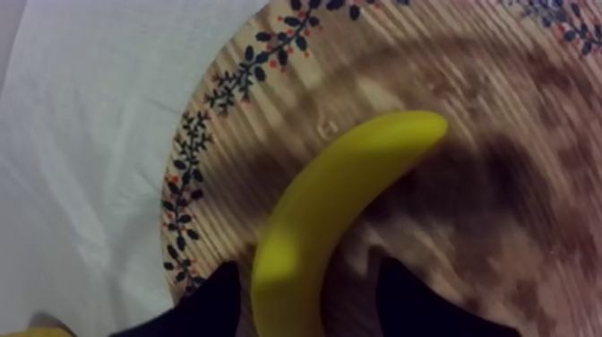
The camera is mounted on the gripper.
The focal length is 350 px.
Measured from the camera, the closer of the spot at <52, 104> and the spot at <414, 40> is the spot at <414, 40>.
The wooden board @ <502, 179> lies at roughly 153 millimetres from the camera.
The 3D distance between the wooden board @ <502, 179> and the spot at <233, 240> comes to 150 millimetres.
